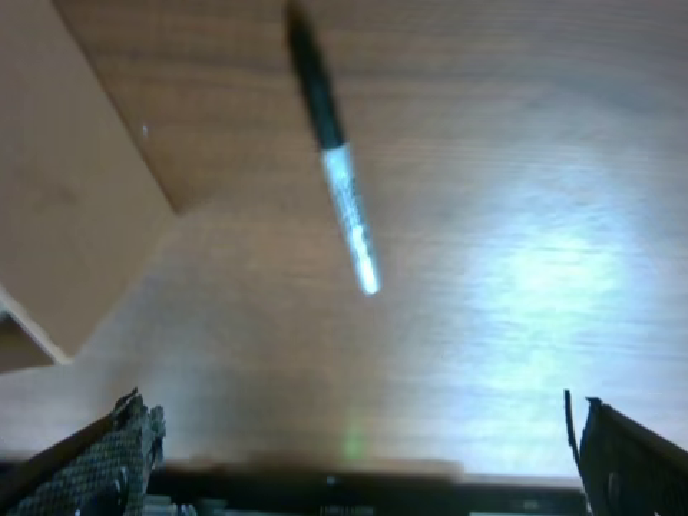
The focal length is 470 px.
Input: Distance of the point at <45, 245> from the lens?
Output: 16.1 centimeters
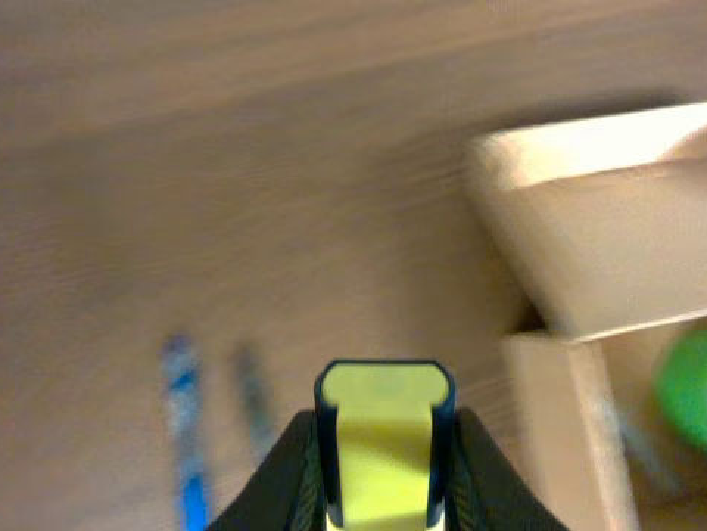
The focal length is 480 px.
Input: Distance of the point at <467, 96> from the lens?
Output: 34.3 centimeters
